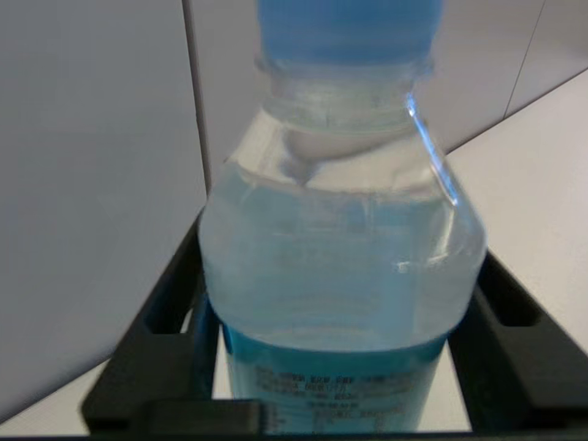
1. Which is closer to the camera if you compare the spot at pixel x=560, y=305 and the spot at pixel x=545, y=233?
The spot at pixel x=560, y=305, I think.
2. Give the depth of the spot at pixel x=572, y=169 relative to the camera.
Its depth is about 391 mm.
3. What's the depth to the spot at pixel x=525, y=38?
Estimated at 418 mm.
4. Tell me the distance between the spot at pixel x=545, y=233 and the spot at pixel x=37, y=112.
Close to 334 mm.
